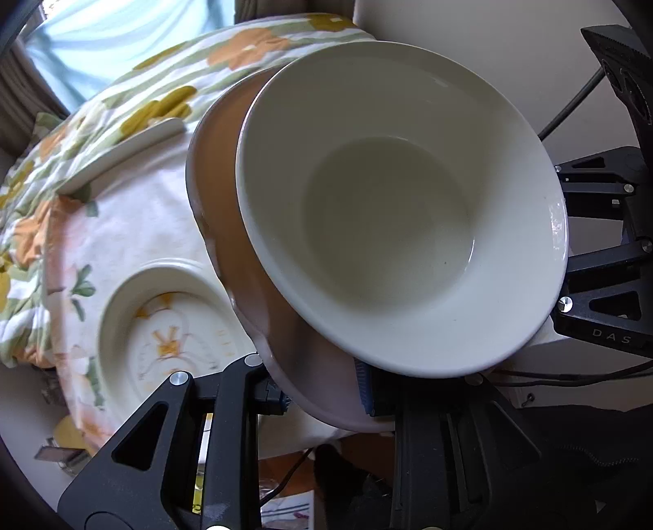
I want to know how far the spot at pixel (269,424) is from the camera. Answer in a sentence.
The estimated depth of the spot at pixel (269,424) from the camera is 19.6 centimeters.

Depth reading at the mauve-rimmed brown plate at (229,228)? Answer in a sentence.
Along the camera's viewing axis, the mauve-rimmed brown plate at (229,228) is 7.7 centimeters out.

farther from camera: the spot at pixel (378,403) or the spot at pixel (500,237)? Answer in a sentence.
Of the spot at pixel (378,403) and the spot at pixel (500,237), the camera is farther from the spot at pixel (500,237).

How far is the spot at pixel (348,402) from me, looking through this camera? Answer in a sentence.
The camera sees the spot at pixel (348,402) at a depth of 7.5 centimeters.

